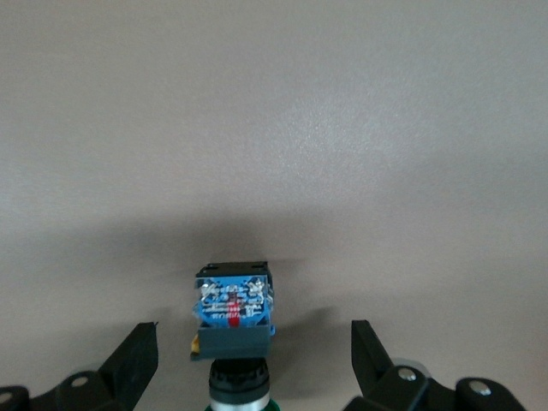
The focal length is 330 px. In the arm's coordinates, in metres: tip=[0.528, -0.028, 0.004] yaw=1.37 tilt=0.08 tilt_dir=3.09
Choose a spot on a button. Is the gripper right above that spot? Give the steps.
Button: at (233, 321)
Going straight down, the gripper lands at: (254, 327)
Offset right in the image ≈ -0.007 m
Offset up in the image ≈ 0.011 m
Image right, in the arm's axes = (cos(yaw), sin(yaw)) = (cos(1.37), sin(1.37)) = (0.199, 0.980)
Image up, in the arm's axes = (-sin(yaw), cos(yaw)) = (-0.980, 0.199)
Move = offset right × image right + offset up × image up = -0.007 × (0.199, 0.980) + 0.011 × (-0.980, 0.199) = (-0.012, -0.005) m
Target = tip + move = (0.528, -0.028) + (-0.012, -0.005) = (0.516, -0.033) m
Distance to move = √((-0.012)² + (-0.005)²) = 0.013 m
Lined up (within 0.02 m)? 0.013 < 0.02, so yes
